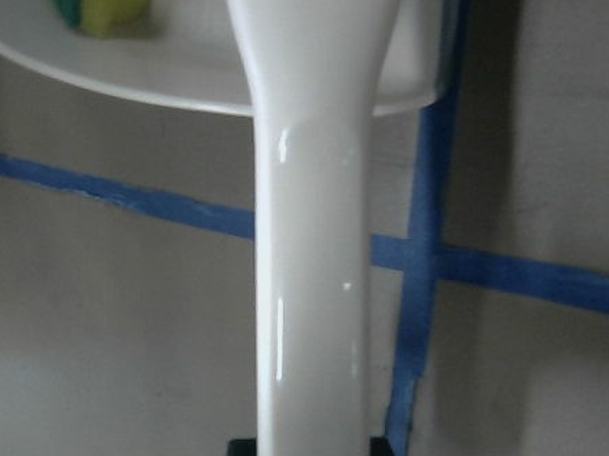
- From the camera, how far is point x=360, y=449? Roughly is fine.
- about 13 centimetres
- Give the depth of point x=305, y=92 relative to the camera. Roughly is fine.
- about 12 centimetres
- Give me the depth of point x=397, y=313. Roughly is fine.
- about 20 centimetres
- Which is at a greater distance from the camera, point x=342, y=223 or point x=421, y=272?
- point x=421, y=272
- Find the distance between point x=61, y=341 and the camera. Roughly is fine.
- about 29 centimetres
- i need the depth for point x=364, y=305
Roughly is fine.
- about 13 centimetres
